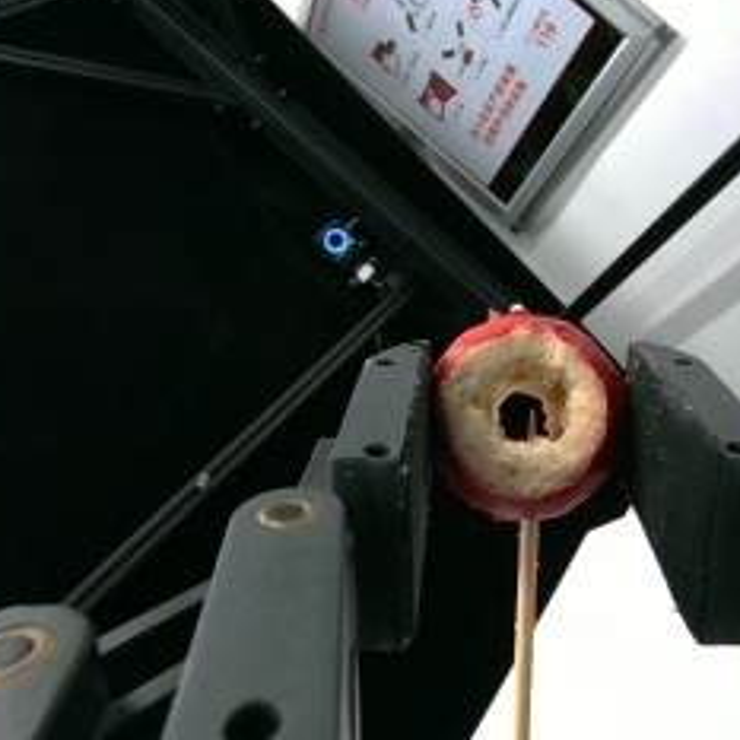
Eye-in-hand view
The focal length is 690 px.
### What's the grasp width for the cored red fruit at column 525, row 373, in inches? Round it.
1

